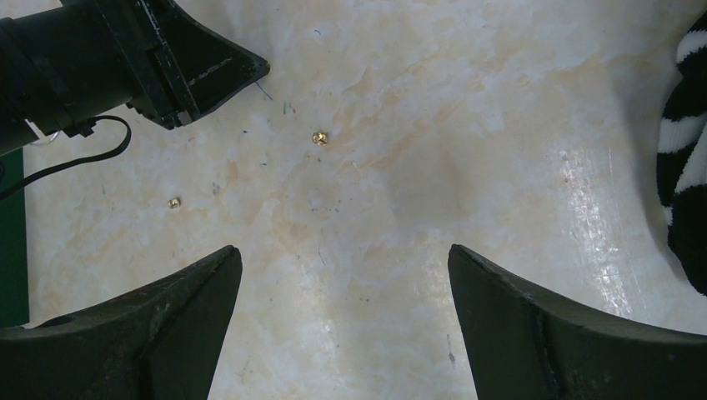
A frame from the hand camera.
Please report the distance between the lens and the spot at pixel (319, 352). [cm] Return JSON. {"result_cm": 30.9}
Distance of the spot at pixel (60, 66) from the lens (cm)? Return JSON. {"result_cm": 18.6}
Can you tell how far the spot at pixel (423, 161) is from the camera (cm)? Return JSON. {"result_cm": 26.3}
between the spot at pixel (305, 80) and the spot at pixel (212, 80) which is further from camera
Return JSON. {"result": "spot at pixel (305, 80)"}
Looking at this photo, what's the depth of the spot at pixel (600, 251) (cm)? Return JSON. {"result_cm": 22.7}
Distance from the spot at pixel (600, 251) to the spot at pixel (319, 352) (cm)? Return JSON. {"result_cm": 22.6}
how far is it the spot at pixel (344, 375) to the spot at pixel (60, 66)
[cm] Return JSON. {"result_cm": 28.6}
What is the depth value of the spot at pixel (344, 375) (cm)? Return JSON. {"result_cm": 30.2}
